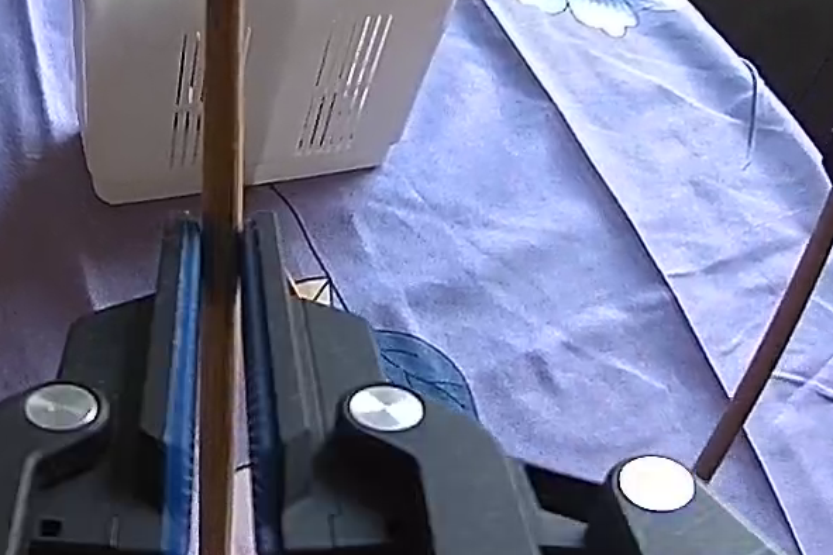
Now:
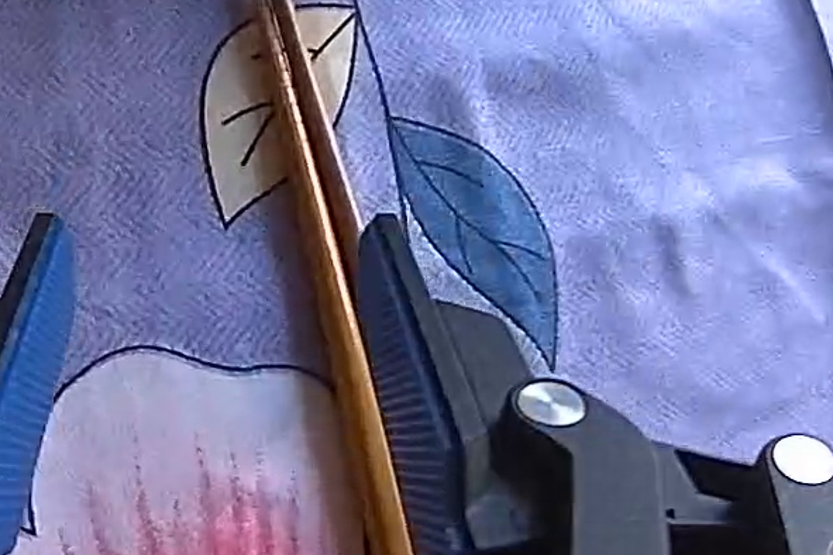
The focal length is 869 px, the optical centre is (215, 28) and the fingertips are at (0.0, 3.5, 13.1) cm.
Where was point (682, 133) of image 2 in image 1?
[540, 304]
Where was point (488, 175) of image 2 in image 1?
[419, 349]
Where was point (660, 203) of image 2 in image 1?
[530, 345]
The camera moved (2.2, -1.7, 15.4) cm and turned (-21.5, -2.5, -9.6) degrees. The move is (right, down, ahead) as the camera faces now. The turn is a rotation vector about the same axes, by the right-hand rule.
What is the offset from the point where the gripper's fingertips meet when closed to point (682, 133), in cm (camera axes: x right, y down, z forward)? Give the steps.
In image 1: (540, 304)
Lens distortion: too large to triangulate
Depth ≈ 19.4 cm
Right of the camera ≈ 11.7 cm
Down from the camera ≈ 2.6 cm
Offset = (right, down, depth) − fingertips = (11.7, 2.6, 19.4) − (0.0, 3.5, 13.1) = (11.7, -0.9, 6.3) cm
Would closing now pinch that exact spot? no
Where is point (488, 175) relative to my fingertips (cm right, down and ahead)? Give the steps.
In image 1: (419, 349)
Lens distortion: too large to triangulate
Depth ≈ 18.1 cm
Right of the camera ≈ 5.9 cm
Down from the camera ≈ 3.2 cm
Offset = (right, down, depth) − fingertips = (5.9, 3.2, 18.1) − (0.0, 3.5, 13.1) = (5.9, -0.3, 5.0) cm
Would closing now pinch that exact spot? no
